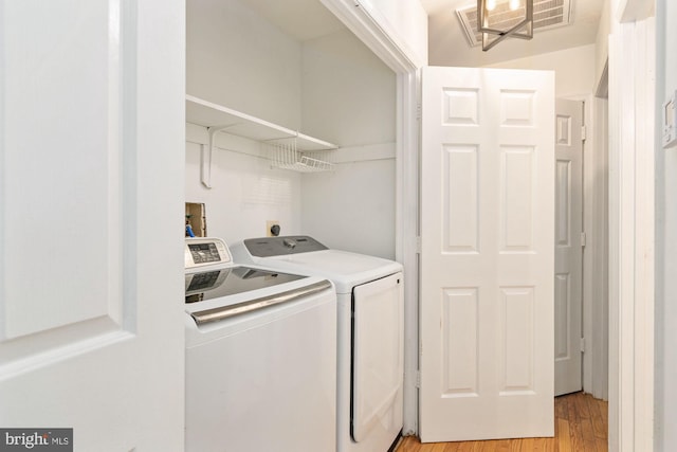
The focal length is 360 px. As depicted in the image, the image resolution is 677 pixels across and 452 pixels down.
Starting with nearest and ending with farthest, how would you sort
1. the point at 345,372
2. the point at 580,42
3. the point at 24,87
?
the point at 24,87 < the point at 345,372 < the point at 580,42

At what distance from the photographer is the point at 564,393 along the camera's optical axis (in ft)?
8.13

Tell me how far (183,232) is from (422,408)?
1.77 m

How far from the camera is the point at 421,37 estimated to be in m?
2.07

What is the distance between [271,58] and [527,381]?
2.43 meters

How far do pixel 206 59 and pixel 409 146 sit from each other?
116cm

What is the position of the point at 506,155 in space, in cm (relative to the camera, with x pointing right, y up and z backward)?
(92, 39, -198)

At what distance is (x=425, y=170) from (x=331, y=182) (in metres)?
0.68

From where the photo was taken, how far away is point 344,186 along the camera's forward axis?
2.37 m

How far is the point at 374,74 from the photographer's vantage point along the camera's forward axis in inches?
89.7

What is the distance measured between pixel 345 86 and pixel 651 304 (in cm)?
195

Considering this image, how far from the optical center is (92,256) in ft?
1.87

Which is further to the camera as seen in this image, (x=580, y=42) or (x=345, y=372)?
(x=580, y=42)

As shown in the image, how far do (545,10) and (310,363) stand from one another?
2.32 m

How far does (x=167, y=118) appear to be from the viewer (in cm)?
69

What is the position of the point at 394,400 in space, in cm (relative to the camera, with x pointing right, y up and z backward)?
(29, -91, -188)

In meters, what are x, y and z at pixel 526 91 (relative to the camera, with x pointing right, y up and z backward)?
(1.03, 0.74, -1.98)

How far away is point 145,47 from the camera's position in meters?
0.64

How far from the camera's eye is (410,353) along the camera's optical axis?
2.04 meters

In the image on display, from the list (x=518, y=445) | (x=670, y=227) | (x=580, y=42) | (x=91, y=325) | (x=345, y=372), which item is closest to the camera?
(x=91, y=325)

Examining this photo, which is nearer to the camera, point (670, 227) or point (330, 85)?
point (670, 227)

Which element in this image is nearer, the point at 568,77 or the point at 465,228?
the point at 465,228

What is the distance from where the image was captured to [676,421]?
2.72ft
